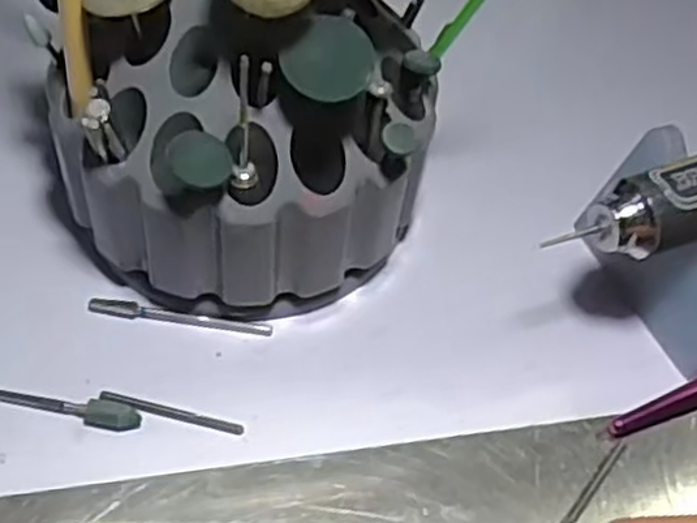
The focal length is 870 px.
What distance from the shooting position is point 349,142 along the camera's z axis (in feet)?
0.684

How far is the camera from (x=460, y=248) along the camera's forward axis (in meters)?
0.263

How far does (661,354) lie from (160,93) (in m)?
0.152

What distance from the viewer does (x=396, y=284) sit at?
0.251m

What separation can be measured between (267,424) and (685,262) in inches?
4.67

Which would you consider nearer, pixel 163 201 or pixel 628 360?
pixel 163 201

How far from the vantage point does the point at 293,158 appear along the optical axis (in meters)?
0.203

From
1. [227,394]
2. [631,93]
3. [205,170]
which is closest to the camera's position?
[205,170]

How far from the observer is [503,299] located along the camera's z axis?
251 mm

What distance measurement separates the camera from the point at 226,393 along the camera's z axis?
22.0 cm

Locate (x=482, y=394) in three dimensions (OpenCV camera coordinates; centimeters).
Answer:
(3.5, 3.5, 22.9)

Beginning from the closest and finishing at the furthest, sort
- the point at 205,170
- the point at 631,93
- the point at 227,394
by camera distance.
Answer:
the point at 205,170
the point at 227,394
the point at 631,93

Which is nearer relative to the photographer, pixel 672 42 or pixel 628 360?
pixel 628 360

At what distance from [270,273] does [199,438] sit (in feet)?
0.148

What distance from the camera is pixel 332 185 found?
0.207 m

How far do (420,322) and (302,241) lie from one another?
48mm

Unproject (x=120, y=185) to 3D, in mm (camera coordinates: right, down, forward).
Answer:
(-54, -18, 205)

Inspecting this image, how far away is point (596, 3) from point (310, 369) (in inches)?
9.37

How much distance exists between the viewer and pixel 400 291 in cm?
25.0

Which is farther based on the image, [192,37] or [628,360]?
[628,360]

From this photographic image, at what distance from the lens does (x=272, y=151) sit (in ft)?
0.661

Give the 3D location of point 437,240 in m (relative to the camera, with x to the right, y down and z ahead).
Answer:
(0.027, -0.006, 0.264)
